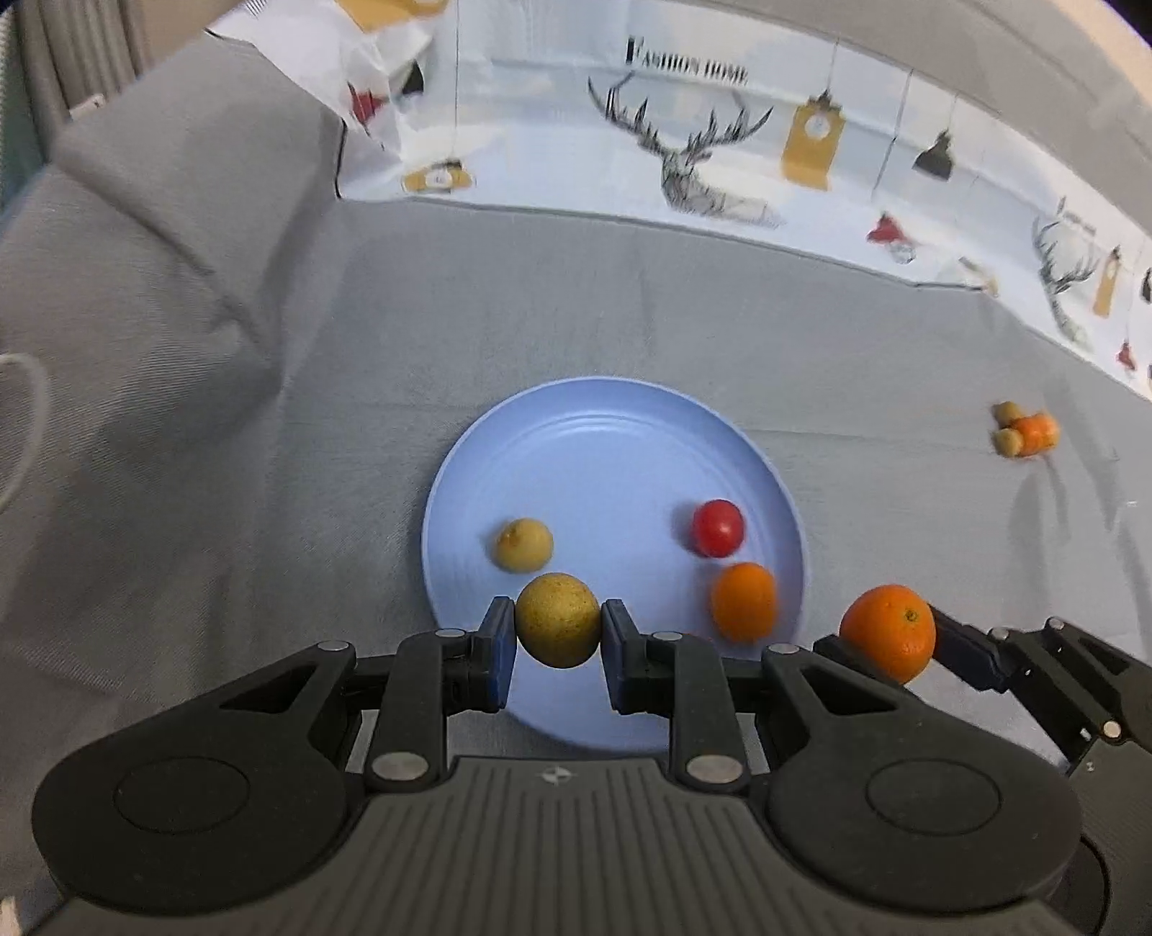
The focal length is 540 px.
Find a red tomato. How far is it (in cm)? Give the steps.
Location: (716, 528)
Edge pixels: (717, 499), (717, 559)
Size in pixels = 559 - 499 = 60 px
Real size ≈ 3.0 cm
Depth = focal length * real size / size in pixels = 540 * 3.0 / 60 = 27.0 cm
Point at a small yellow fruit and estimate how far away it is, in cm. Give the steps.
Location: (523, 543)
Edge pixels: (495, 540), (553, 552)
Size in pixels = sqrt((553 - 495)^2 + (552 - 540)^2) = 59 px
Real size ≈ 2.7 cm
Depth = focal length * real size / size in pixels = 540 * 2.7 / 59 = 24.7 cm
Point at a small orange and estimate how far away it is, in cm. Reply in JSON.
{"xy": [744, 600], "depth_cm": 23.9}
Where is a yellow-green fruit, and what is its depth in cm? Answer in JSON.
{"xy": [556, 628], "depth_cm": 12.8}
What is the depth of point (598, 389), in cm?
29.3
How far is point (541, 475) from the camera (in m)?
0.278
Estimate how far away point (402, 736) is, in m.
0.066
